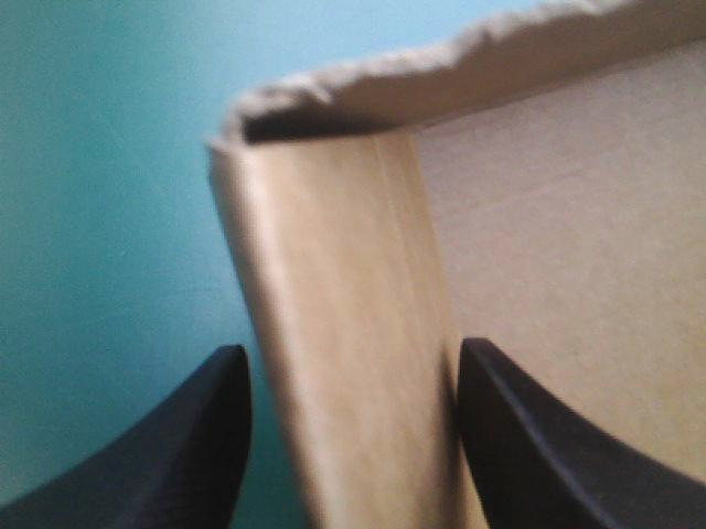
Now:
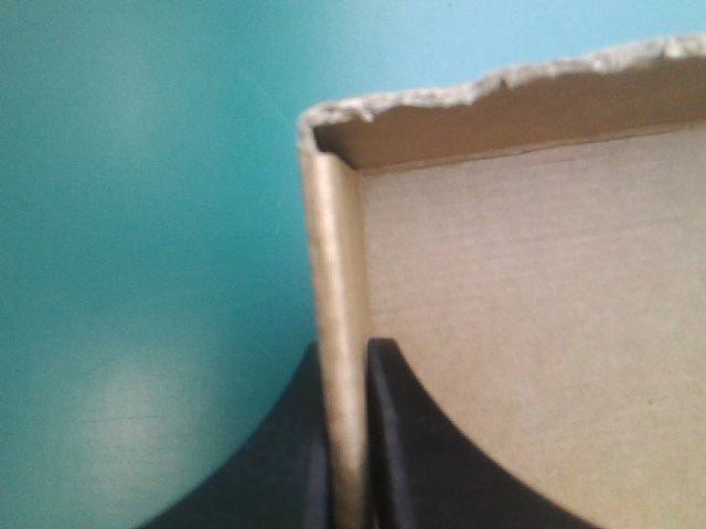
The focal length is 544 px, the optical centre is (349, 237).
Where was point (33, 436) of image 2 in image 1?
out of view
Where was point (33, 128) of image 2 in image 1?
out of view
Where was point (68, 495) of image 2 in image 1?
out of view
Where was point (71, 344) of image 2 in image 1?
out of view
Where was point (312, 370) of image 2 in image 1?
on the gripper
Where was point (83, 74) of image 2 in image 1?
out of view
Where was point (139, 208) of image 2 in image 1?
out of view
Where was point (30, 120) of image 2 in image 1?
out of view
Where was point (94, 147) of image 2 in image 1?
out of view
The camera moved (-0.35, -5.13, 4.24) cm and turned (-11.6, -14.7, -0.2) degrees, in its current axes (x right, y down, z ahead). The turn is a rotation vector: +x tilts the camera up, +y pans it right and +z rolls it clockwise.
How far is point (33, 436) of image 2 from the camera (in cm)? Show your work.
Same point in image 1: out of view, so can't triangulate
Depth by eye ~ 26.6 cm
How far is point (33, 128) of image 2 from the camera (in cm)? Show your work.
Same point in image 1: out of view, so can't triangulate
Depth by eye ~ 29.2 cm
